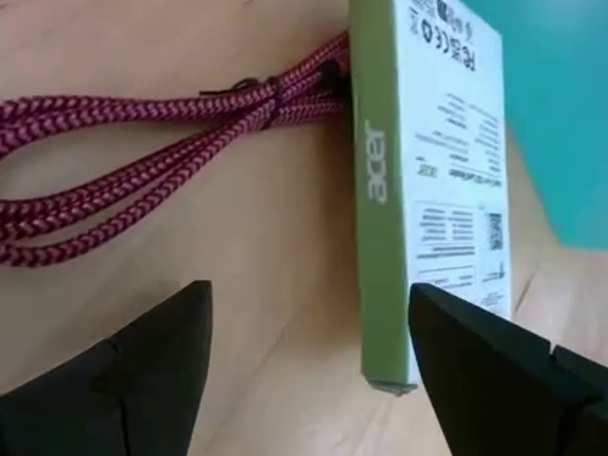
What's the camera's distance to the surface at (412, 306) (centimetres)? Looks like 10.5 cm.
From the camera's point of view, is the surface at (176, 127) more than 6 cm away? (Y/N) Y
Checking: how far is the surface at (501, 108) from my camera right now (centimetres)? Estimated at 17.9 cm.
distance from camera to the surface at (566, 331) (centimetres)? Estimated at 24.9 cm.
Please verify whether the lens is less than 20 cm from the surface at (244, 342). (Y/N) Y
